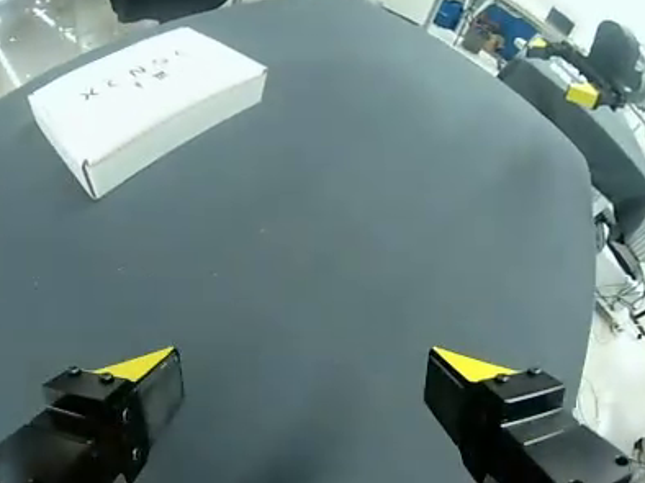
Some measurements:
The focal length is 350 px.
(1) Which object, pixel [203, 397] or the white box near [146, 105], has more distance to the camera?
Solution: The white box near [146, 105], it's more distant.
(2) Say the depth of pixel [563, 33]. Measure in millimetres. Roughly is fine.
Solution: That's 2721 millimetres.
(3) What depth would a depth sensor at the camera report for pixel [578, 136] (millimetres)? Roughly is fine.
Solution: It's about 883 millimetres away.
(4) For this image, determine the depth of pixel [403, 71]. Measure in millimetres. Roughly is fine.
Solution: I'd say 477 millimetres.
